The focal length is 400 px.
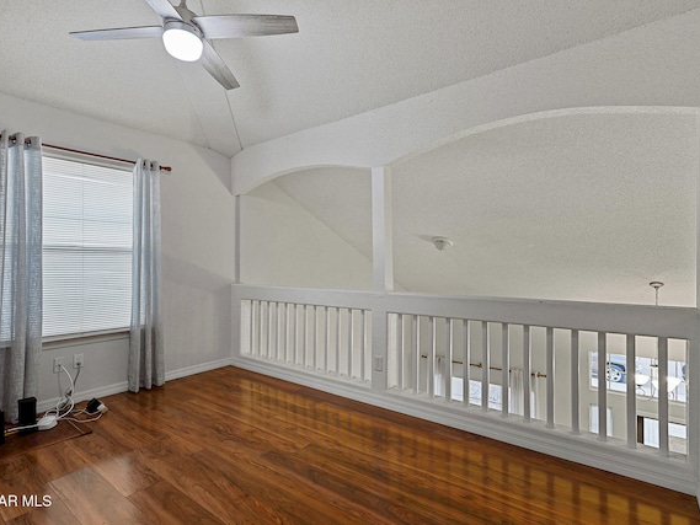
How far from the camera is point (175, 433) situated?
103 inches

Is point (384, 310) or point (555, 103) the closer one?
point (555, 103)

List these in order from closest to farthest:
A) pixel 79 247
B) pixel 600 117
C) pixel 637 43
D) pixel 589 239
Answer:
1. pixel 637 43
2. pixel 600 117
3. pixel 79 247
4. pixel 589 239

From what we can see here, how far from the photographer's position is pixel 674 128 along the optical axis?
8.42 feet

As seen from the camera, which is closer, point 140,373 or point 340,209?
point 140,373

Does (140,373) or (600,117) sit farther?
(140,373)

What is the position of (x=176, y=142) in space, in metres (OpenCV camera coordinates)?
(-1.65, -1.15, 3.85)

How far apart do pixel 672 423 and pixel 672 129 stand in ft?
17.7

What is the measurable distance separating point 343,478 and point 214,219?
9.66ft

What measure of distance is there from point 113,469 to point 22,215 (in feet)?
6.01

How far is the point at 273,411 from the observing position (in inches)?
117

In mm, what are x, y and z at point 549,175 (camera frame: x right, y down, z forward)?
(1658, -727, 3287)

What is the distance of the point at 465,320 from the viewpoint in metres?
2.68

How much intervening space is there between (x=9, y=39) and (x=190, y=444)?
280cm

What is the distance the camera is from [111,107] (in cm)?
327

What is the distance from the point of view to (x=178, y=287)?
12.7 ft

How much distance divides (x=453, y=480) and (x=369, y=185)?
308 centimetres

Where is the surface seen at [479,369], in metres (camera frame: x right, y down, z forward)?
(2.19, 1.81, 6.72)

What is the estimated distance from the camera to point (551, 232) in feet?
13.3

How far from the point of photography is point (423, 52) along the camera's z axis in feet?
8.28

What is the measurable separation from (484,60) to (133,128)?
2933mm

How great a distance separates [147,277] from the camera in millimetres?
3486

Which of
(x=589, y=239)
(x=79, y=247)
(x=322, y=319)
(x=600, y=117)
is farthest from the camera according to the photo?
(x=322, y=319)
